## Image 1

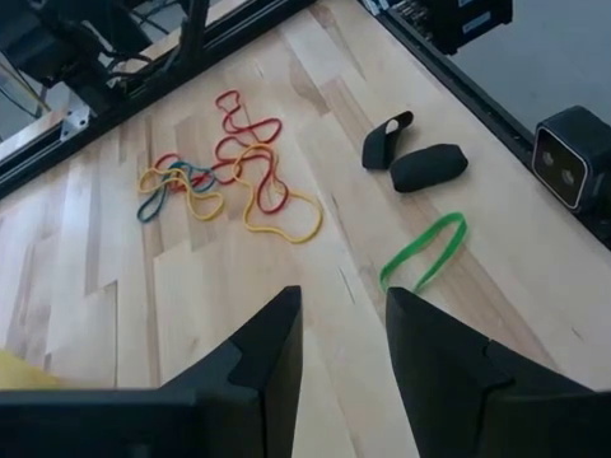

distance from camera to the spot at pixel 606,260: 238 mm
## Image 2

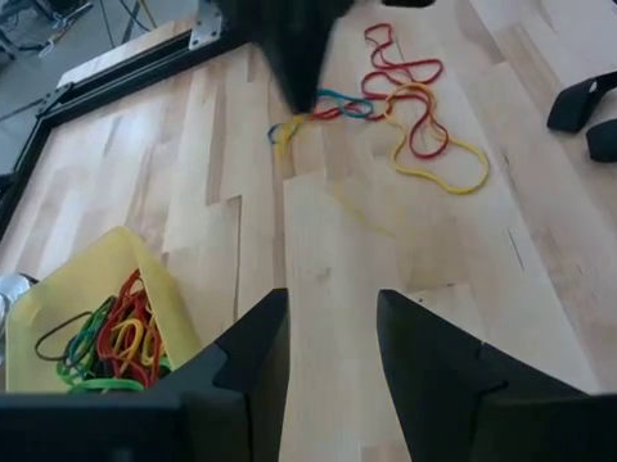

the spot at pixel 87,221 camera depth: 482 mm
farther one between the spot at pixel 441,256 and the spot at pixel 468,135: the spot at pixel 468,135
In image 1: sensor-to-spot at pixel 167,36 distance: 643 mm
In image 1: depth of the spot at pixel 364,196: 338 mm
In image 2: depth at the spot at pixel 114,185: 502 mm
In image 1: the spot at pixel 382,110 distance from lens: 384 mm
